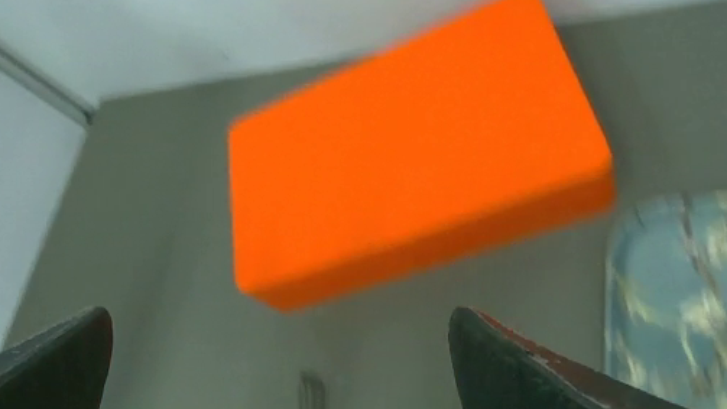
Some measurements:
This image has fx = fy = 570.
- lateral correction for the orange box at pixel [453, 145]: right
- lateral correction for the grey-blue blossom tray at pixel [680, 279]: right
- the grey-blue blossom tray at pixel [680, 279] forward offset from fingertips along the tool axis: 151 millimeters
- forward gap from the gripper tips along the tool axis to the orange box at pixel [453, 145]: 270 millimeters
